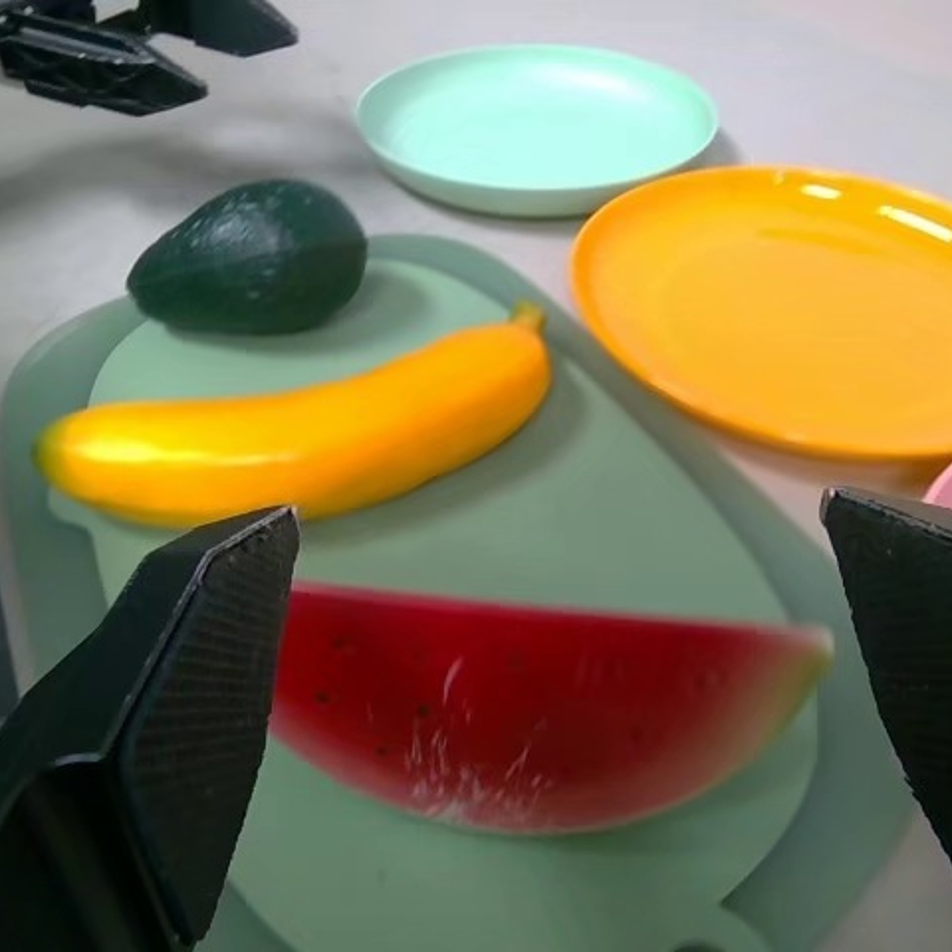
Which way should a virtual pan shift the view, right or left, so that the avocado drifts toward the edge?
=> right
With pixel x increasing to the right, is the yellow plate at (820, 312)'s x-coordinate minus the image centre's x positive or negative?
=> positive
